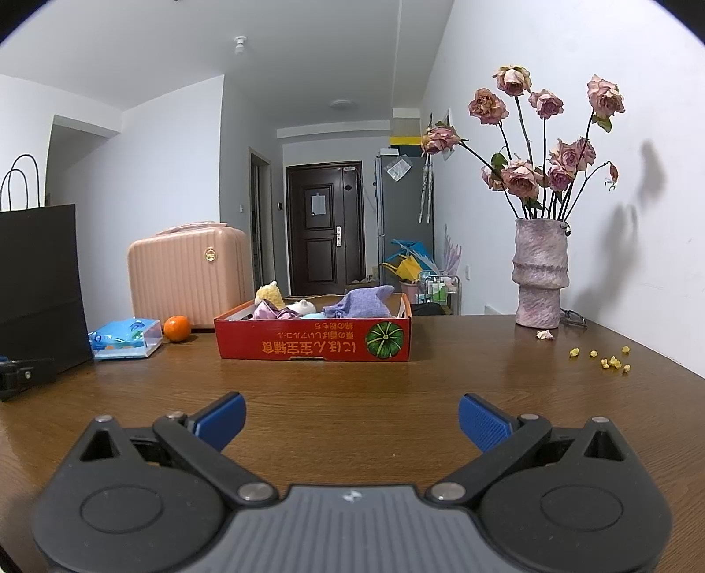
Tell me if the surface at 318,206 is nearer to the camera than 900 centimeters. yep
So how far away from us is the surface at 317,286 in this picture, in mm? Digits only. 5123
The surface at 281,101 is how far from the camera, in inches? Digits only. 128.8
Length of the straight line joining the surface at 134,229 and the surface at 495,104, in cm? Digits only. 348.2
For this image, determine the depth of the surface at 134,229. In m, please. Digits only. 2.777
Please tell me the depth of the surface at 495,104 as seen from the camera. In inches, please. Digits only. 18.6
